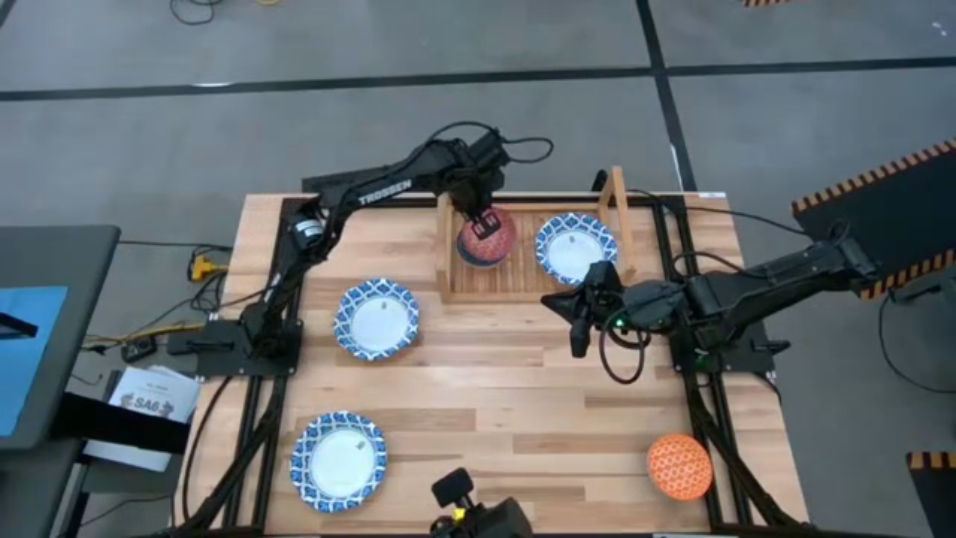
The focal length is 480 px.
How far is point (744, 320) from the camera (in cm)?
85.3
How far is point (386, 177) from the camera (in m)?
0.77
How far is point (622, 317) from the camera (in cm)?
71.8
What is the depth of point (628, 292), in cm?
73.2
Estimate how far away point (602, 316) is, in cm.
73.1
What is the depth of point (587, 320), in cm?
70.3
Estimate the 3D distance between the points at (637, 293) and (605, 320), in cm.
10.1
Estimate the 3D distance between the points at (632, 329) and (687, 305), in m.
0.09
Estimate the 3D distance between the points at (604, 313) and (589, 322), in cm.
4.0
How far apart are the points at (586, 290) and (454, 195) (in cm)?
30.1
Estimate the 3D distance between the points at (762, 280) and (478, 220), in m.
0.50
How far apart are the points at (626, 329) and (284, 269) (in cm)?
57.8
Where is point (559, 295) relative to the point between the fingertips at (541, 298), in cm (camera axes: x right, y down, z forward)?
2.8, -0.6, -1.2
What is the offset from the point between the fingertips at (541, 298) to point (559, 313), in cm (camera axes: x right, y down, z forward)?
2.6, 2.3, -2.3
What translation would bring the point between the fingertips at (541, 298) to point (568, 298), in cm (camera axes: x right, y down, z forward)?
4.3, -0.1, -1.4
